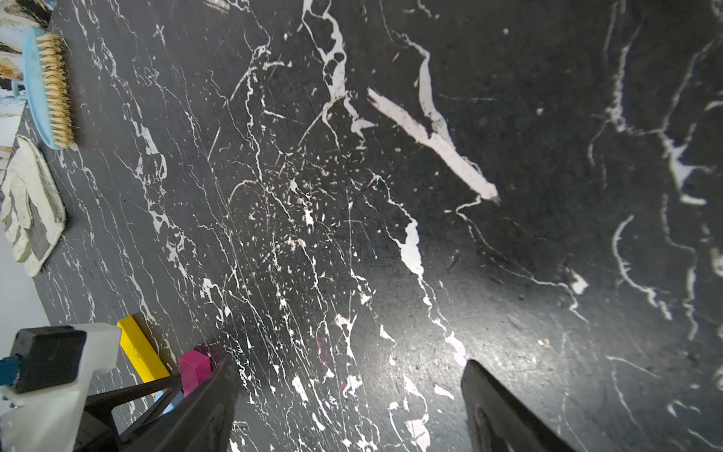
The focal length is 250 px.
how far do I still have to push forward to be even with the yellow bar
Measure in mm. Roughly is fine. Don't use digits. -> one hundred twenty-nine millimetres
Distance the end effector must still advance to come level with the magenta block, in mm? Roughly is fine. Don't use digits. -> one hundred millimetres
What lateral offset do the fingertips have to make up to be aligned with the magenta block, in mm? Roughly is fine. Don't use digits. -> one hundred fifty-two millimetres to the left
